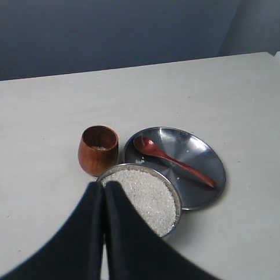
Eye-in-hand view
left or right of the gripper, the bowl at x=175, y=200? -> right
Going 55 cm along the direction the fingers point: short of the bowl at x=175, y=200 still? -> no
